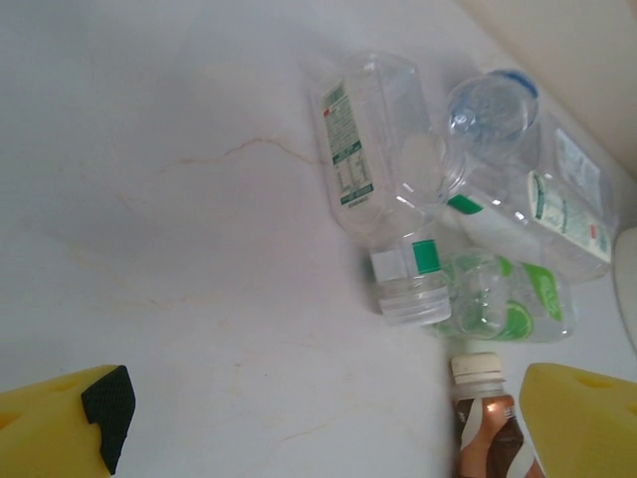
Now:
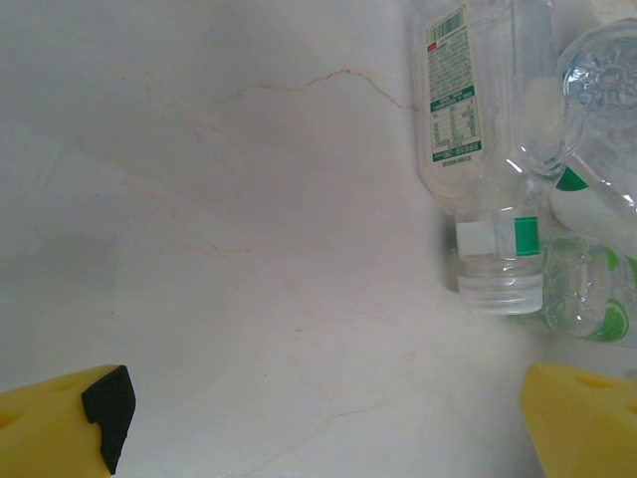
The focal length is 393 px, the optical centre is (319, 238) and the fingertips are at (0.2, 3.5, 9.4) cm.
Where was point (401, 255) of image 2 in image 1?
[326, 288]
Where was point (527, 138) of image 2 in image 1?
[408, 179]
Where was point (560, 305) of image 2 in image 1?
[467, 311]
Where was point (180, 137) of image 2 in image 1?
[114, 212]
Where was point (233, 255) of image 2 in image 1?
[170, 306]
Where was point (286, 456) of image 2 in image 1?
out of view
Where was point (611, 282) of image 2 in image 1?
[508, 286]
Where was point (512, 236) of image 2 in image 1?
[413, 258]
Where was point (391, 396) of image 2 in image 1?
[333, 415]
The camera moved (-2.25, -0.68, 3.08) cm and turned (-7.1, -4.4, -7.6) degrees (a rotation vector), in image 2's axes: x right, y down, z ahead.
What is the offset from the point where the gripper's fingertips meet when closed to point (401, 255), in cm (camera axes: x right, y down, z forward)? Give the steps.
Match in image 1: (326, 288)
Lens distortion: small
Corrected for the turn = (326, 288) rotated by (7.1, 4.4, 7.6) degrees = (353, 242)
Parallax in x = 353 − 401 = -48 px
Pixels from centre = 353 − 319 = 34 px
Depth = (focal length × move right − pixels from centre × move ahead) / parallax = (393 × (-2.25) − 34 × 3.08) / (-48) = (-884.25 − 104.72) / (-48) = -988.97 / (-48) = 20.6 cm
Right of the camera = (x − centre x) × depth / focal length = (401 − 319) × 20.6 / 393 = 4.3 cm
Down from the camera = (y − centre y) × depth / focal length = (255 − 238) × 20.6 / 393 = 0.9 cm
Offset = (right, down, depth) − fingertips = (4.3, 0.9, 20.6) − (0.2, 3.5, 9.4) = (4.1, -2.6, 11.2) cm
Would the fingertips close on that exact spot? no
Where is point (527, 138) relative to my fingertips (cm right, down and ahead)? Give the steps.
Match in image 1: (408, 179)
Lens distortion: small
Corrected for the turn = (408, 179) rotated by (7.1, 4.4, 7.6) degrees = (454, 141)
Parallax in x = 454 − 527 = -73 px
Pixels from centre = 454 − 319 = 135 px
Depth = (focal length × move right − pixels from centre × move ahead) / parallax = (393 × (-2.25) − 135 × 3.08) / (-73) = (-884.25 − 415.8) / (-73) = -1300.05 / (-73) = 17.8 cm
Right of the camera = (x − centre x) × depth / focal length = (527 − 319) × 17.8 / 393 = 9.4 cm
Down from the camera = (y − centre y) × depth / focal length = (138 − 238) × 17.8 / 393 = -4.5 cm
Offset = (right, down, depth) − fingertips = (9.4, -4.5, 17.8) − (0.2, 3.5, 9.4) = (9.2, -8.0, 8.4) cm
Would the fingertips close on that exact spot? no
